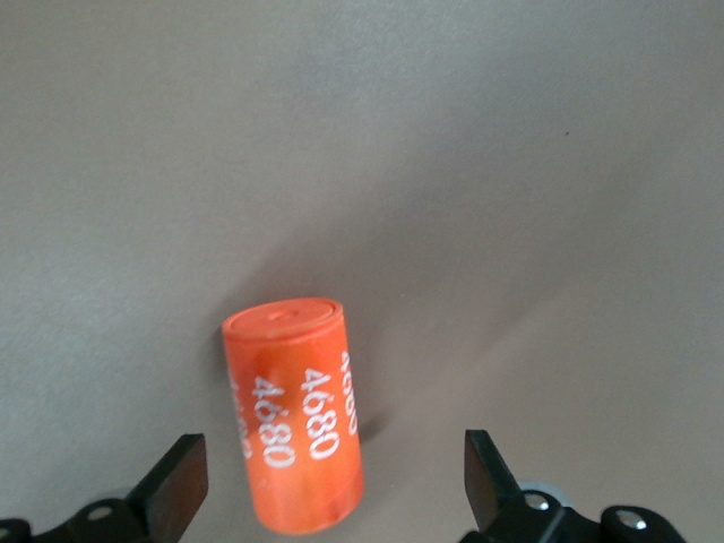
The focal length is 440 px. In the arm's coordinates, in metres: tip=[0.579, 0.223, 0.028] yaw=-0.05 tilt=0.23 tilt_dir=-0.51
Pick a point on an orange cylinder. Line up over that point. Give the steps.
Orange cylinder: at (298, 413)
Spot straight below the gripper: (338, 442)
Gap right in the image ≈ -0.014 m
Gap up in the image ≈ 0.015 m
Image right, in the arm's axes = (cos(yaw), sin(yaw)) = (cos(-0.05), sin(-0.05)) = (0.999, -0.050)
Image up, in the arm's axes = (-sin(yaw), cos(yaw)) = (0.050, 0.999)
Move = gap right × image right + gap up × image up = -0.014 × (0.999, -0.050) + 0.015 × (0.050, 0.999) = (-0.013, 0.016) m
New position = tip + move = (0.579, 0.223) + (-0.013, 0.016) = (0.566, 0.239) m
Length of the move = √((-0.013)² + 0.016²) = 0.021 m
Lined up before the move (within 0.02 m)? 0.021 ≥ 0.02, so no
